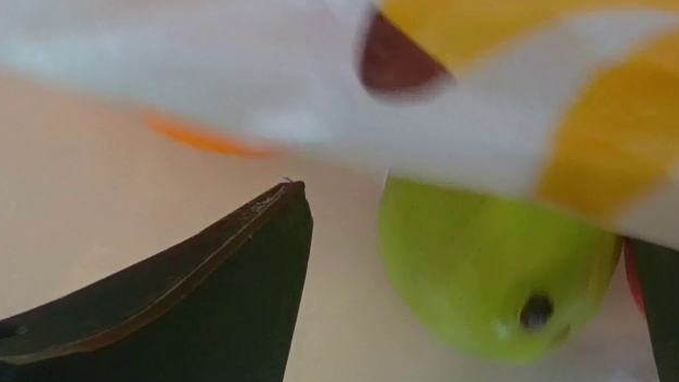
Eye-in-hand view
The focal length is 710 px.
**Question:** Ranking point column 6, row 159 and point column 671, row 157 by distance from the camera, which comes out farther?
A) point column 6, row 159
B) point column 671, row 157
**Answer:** A)

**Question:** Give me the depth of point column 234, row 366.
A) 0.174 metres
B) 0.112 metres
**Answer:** B)

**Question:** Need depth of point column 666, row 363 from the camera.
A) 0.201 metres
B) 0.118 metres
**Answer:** B)

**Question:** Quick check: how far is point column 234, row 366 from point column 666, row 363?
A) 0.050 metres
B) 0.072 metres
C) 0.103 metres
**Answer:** B)

